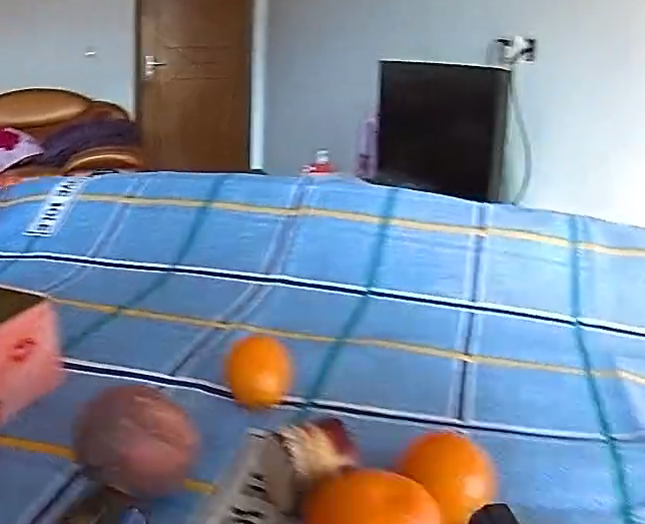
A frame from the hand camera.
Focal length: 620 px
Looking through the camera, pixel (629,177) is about 1.399 metres away.
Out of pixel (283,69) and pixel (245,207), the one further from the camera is pixel (283,69).
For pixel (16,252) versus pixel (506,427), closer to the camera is pixel (506,427).
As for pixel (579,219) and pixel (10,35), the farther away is pixel (10,35).
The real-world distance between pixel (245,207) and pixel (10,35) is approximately 4.151 metres.
